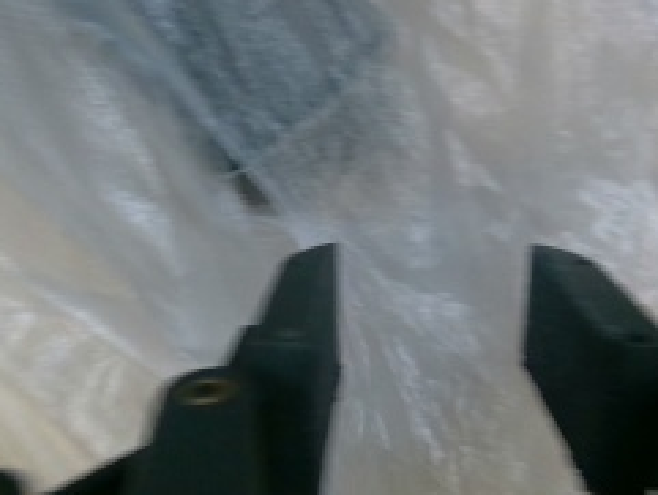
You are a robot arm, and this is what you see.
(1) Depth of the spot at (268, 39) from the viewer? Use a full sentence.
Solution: Seen from the camera, the spot at (268, 39) lies at a depth of 17.8 centimeters.
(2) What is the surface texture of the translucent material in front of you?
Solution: Wrinkled and shiny
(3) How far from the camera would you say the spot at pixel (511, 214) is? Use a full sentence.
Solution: The spot at pixel (511, 214) has a depth from the camera of 17.3 centimeters.
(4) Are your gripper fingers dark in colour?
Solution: Yes, they are.
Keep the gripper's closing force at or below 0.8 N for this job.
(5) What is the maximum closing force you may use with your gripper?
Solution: The maximum closing force is 0.8 N.
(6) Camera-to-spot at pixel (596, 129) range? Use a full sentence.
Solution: The distance between the lens and the spot at pixel (596, 129) is 17.8 centimeters.
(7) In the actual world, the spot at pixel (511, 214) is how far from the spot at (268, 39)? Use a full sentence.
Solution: From the spot at pixel (511, 214) to the spot at (268, 39) it is 8.9 centimeters.
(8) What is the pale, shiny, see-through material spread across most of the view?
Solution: It looks like clear plastic sheeting or a plastic bag.
